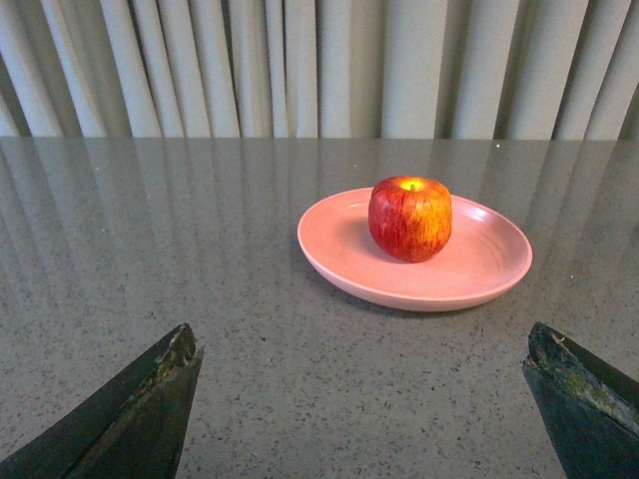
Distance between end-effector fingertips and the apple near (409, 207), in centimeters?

21.8 cm.

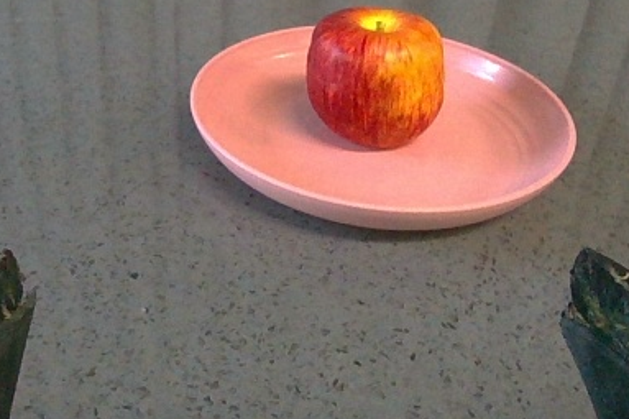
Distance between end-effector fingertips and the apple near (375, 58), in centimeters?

21.7 cm.

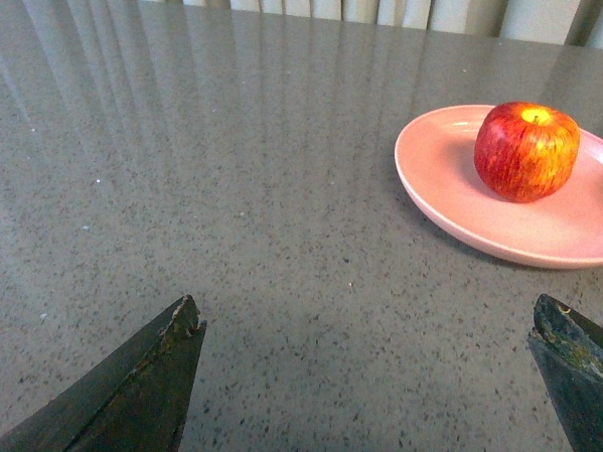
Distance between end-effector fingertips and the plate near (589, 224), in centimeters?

26.9 cm.

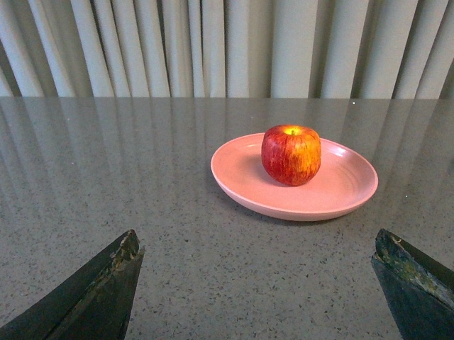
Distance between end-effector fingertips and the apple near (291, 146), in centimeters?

21.7 cm.

